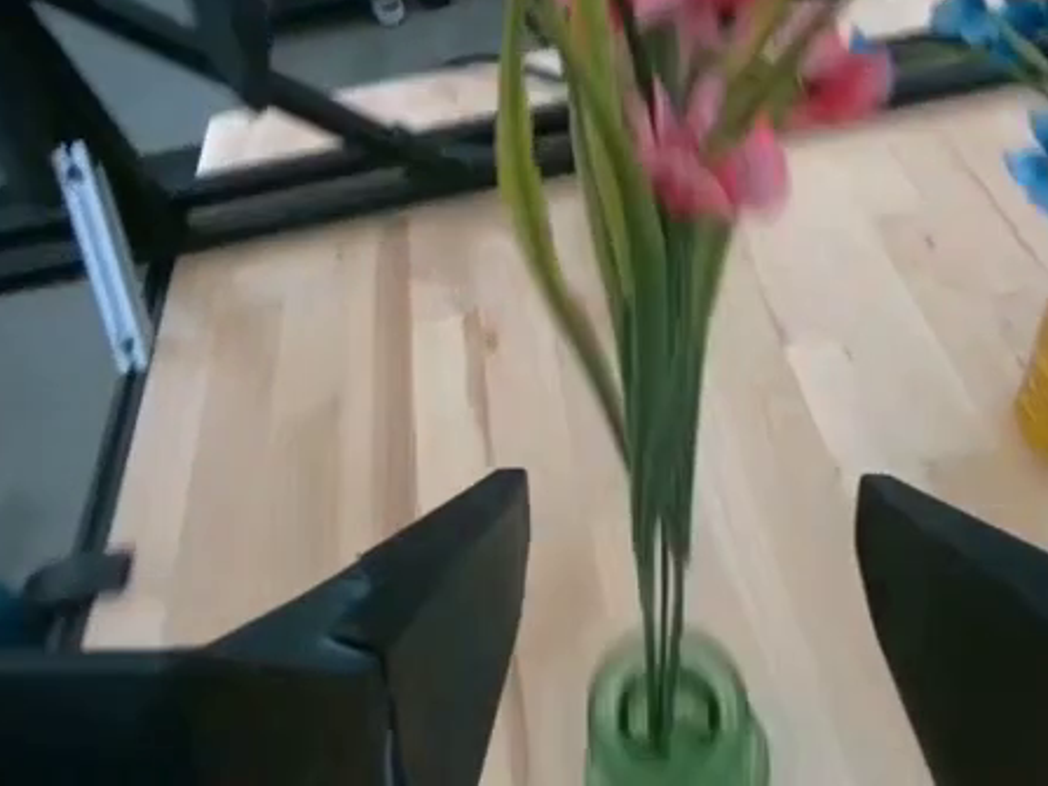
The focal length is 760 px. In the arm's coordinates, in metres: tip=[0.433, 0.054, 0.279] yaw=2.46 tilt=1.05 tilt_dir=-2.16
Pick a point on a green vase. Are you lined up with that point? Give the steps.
Green vase: at (671, 728)
Where the gripper would land, going straight down: (742, 751)
Offset right in the image ≈ -0.021 m
Offset up in the image ≈ 0.007 m
Image right, in the arm's axes = (cos(yaw), sin(yaw)) = (cos(2.46), sin(2.46)) = (-0.777, 0.630)
Image up, in the arm's axes = (-sin(yaw), cos(yaw)) = (-0.630, -0.777)
Move = offset right × image right + offset up × image up = -0.021 × (-0.777, 0.630) + 0.007 × (-0.630, -0.777) = (0.012, -0.019) m
Target = tip + move = (0.433, 0.054) + (0.012, -0.019) = (0.445, 0.035) m
Length of the move = √(0.012² + (-0.019)²) = 0.022 m
Lined up (within 0.02 m)? 0.022 ≥ 0.02, so no
